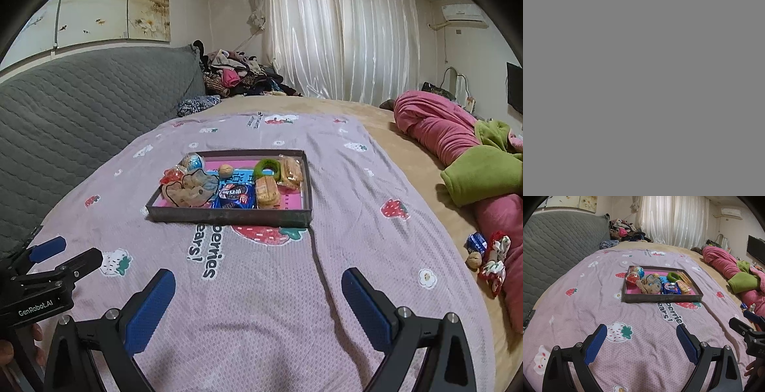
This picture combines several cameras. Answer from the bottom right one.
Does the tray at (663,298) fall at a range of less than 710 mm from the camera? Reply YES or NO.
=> YES
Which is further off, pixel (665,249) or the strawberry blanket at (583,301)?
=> pixel (665,249)
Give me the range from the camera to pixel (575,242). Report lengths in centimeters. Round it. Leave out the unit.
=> 58
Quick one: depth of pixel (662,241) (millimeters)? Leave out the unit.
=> 2359
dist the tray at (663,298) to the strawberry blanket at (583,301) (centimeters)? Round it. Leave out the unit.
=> 29
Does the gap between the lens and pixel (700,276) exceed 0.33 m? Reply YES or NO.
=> YES
